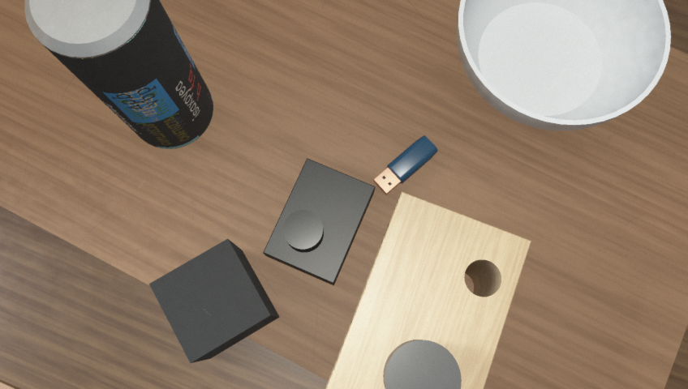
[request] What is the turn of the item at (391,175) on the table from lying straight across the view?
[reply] 41°
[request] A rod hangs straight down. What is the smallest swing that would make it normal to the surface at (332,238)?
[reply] 0°
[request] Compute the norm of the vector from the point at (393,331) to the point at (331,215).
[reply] 9 centimeters
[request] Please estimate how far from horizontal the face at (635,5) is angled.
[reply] 74°
